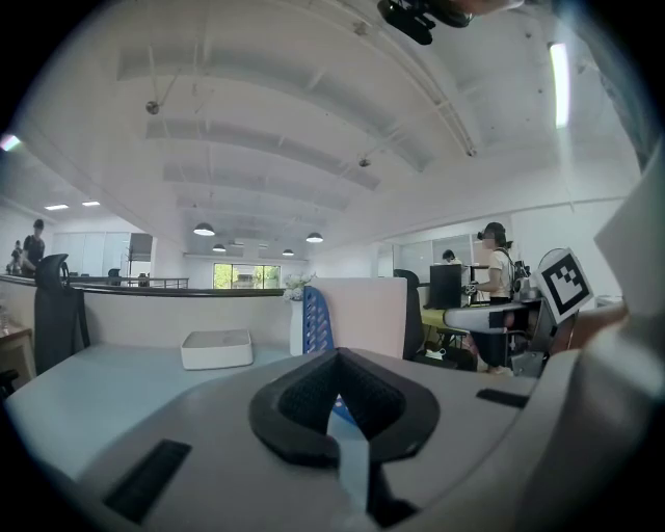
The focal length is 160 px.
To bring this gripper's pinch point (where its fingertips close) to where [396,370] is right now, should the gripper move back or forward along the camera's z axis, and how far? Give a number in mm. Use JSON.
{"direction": "back", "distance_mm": 34}

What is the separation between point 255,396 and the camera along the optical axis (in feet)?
0.170

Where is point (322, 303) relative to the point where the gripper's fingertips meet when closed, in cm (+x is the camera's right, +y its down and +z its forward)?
(-3.5, 2.8, 23.5)

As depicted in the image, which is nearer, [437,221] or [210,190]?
[437,221]

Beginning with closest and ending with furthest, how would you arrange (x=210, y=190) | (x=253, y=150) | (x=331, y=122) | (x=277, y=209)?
(x=331, y=122) → (x=253, y=150) → (x=210, y=190) → (x=277, y=209)

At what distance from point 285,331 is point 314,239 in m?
4.039

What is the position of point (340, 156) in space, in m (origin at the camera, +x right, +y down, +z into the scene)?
(0.118, -2.405, 2.978)

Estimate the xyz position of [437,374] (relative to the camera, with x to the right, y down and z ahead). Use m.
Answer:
(0.054, 0.056, 0.064)

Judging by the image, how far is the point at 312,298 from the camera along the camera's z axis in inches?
14.79

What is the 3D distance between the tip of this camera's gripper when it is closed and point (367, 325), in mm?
194

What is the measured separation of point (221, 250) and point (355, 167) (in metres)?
5.451

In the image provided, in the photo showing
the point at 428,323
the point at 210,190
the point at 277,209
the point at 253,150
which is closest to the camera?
the point at 428,323

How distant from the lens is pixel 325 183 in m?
3.847

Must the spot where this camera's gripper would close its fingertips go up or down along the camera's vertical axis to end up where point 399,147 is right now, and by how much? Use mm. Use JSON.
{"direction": "up", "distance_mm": 2321}

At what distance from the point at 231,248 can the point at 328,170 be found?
4.724 metres

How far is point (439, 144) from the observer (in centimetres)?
217.2

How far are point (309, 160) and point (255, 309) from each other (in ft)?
11.130

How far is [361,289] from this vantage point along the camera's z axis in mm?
304

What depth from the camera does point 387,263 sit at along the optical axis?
16.070 ft

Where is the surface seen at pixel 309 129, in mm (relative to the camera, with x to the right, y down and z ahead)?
(-459, -2473, 2252)

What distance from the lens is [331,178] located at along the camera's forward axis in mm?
3644

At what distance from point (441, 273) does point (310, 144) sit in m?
3.211

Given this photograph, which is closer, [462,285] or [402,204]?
[462,285]

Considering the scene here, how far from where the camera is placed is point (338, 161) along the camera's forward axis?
3156mm

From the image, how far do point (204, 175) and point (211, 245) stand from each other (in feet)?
10.069

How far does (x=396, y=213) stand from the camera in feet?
11.769
